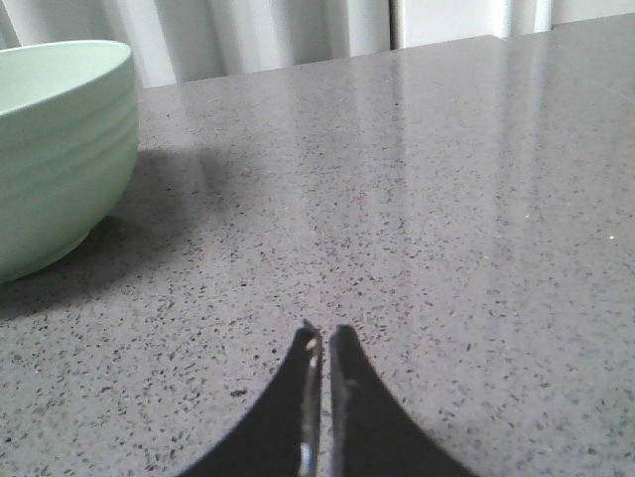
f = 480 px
What's the horizontal offset of the green bowl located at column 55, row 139 from the tool tip in this view in inches? Round it. Use signs: + is right. Answer: -5
Would the hand remain short of the green bowl following a 2 in forward move along its axis? Yes or no? Answer: Yes
